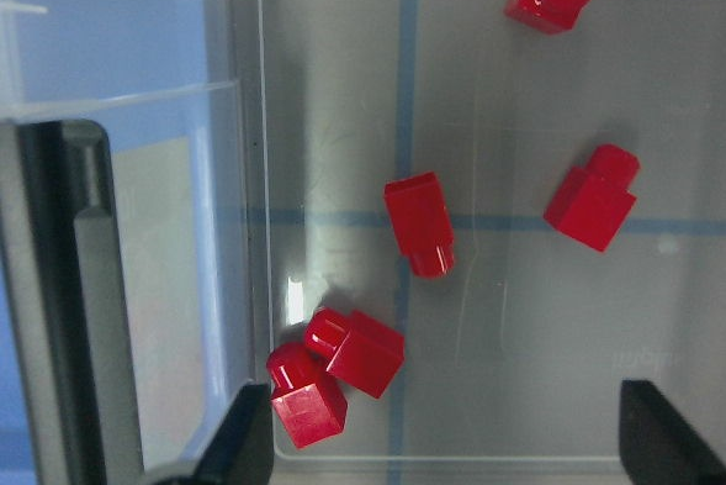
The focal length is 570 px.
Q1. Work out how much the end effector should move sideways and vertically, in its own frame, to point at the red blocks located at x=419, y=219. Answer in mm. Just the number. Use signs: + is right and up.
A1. [-2, 25]

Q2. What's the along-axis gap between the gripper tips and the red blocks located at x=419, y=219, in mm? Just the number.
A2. 157

